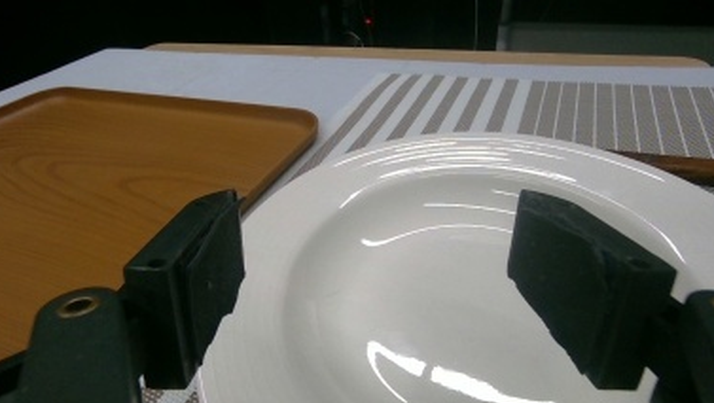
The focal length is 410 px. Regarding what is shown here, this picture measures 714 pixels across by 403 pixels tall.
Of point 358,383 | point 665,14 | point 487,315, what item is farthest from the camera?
point 665,14

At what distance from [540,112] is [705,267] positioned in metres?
0.190

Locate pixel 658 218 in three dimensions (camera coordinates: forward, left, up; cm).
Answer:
(17.7, -12.8, -0.7)

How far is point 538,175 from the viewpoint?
213mm

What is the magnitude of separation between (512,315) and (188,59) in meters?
0.526

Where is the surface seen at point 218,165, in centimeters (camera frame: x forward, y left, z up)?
(29.9, 10.2, 2.6)

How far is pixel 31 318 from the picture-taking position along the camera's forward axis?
197mm

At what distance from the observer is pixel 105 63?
575mm

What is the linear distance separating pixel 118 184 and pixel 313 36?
1410 mm

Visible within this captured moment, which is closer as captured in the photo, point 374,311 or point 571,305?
point 571,305

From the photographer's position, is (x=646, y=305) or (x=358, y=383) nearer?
(x=646, y=305)

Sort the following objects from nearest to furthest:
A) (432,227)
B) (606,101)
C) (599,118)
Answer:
(432,227) < (599,118) < (606,101)

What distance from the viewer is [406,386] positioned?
5.86 inches

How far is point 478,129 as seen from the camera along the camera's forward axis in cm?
31.0

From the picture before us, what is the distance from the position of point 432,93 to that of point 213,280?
0.325m

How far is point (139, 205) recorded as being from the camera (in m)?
0.267

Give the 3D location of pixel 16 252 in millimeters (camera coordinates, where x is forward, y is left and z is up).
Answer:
(239, 206, -31)

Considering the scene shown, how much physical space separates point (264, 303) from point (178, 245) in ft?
0.312

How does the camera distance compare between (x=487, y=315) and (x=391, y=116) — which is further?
(x=391, y=116)

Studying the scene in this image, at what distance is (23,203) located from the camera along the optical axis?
0.281m

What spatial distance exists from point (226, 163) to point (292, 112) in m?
0.075

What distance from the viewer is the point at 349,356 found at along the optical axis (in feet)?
0.522

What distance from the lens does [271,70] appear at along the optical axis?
1.537ft
